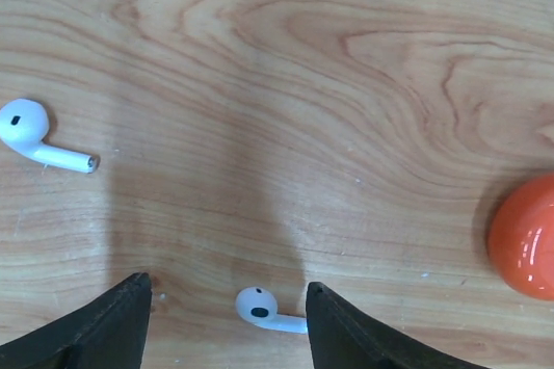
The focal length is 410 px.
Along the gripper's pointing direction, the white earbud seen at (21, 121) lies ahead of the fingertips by 2.6 centimetres.
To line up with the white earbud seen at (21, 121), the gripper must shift left.
